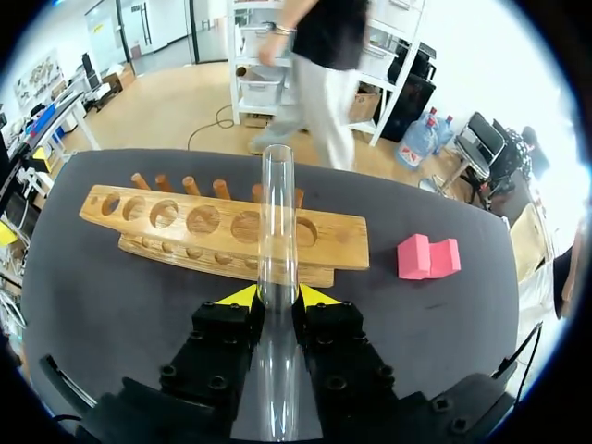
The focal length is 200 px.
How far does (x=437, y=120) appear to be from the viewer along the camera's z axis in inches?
47.96

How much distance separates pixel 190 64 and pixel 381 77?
3.12 meters

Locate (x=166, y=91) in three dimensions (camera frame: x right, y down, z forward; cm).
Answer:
(-153.6, -162.0, 182.1)

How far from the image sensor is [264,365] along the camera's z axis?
0.273 ft

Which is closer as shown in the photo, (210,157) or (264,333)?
(264,333)

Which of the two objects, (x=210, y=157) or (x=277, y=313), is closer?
(x=277, y=313)

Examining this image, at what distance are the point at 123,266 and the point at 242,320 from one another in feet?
0.65

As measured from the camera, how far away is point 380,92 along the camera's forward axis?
1178 mm

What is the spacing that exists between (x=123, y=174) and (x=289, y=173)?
28.0 cm

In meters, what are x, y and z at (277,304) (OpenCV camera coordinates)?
(-0.003, 0.045, 0.091)

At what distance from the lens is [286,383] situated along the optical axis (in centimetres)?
7.9

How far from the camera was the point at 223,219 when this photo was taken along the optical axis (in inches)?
4.57

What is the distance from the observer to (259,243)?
102 millimetres

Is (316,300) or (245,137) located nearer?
(316,300)

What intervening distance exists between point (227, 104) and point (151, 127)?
0.80m

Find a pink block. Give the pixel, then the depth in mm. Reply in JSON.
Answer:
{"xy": [425, 256], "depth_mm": 166}

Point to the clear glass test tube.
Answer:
[276, 230]

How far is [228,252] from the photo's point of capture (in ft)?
0.36

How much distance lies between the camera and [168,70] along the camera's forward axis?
2.22 m

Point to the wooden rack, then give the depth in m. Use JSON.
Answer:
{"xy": [223, 230], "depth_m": 0.113}
